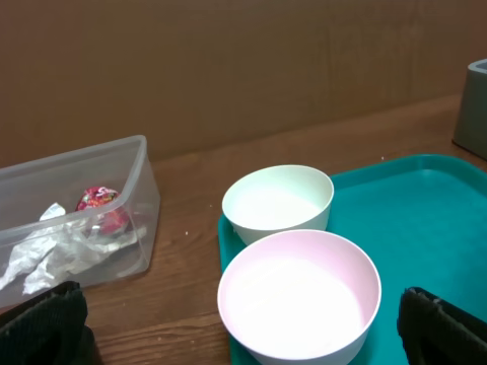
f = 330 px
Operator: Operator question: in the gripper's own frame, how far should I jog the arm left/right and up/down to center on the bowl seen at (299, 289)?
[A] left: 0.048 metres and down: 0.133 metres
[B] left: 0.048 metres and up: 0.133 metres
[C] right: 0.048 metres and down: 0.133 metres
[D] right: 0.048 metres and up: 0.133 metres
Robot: [C]
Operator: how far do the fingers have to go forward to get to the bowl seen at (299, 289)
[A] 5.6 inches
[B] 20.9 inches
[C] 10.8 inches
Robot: [A]
